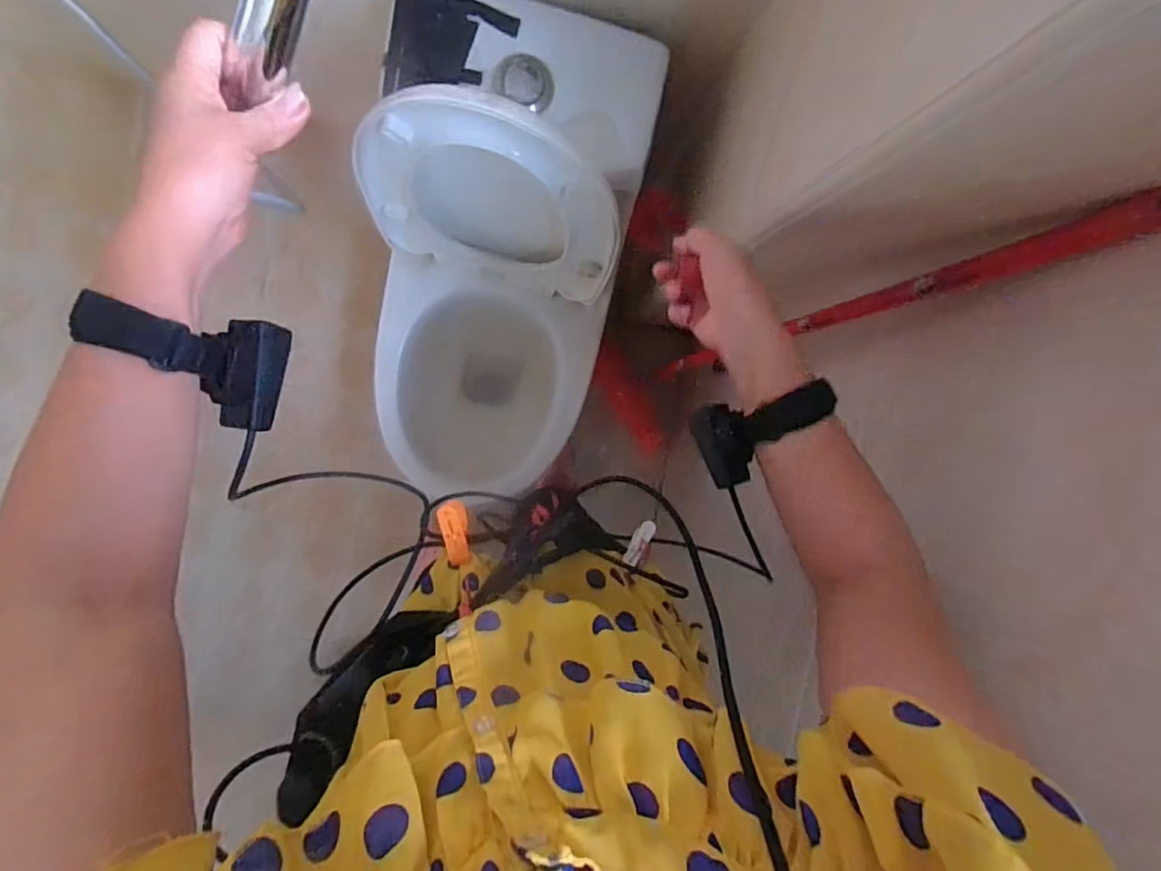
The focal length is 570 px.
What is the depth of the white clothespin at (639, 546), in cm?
59.5
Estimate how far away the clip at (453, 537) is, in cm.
50.7
